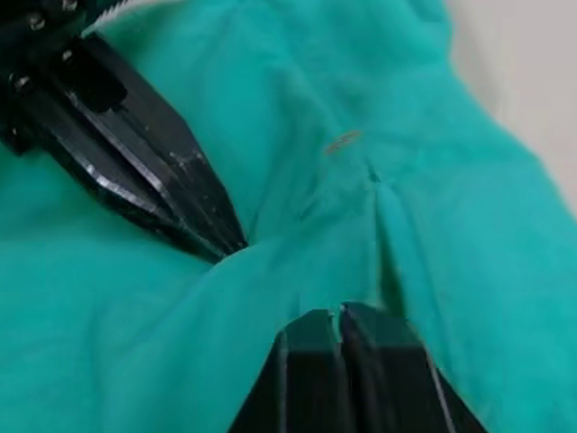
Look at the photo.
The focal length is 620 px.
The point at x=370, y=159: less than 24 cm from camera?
Yes

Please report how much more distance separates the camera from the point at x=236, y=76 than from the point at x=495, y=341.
7.2 cm

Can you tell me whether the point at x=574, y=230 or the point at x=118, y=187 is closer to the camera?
The point at x=574, y=230

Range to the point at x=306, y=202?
14.5 cm

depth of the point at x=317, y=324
8.4 cm

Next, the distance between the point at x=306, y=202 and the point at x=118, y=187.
4.8 cm

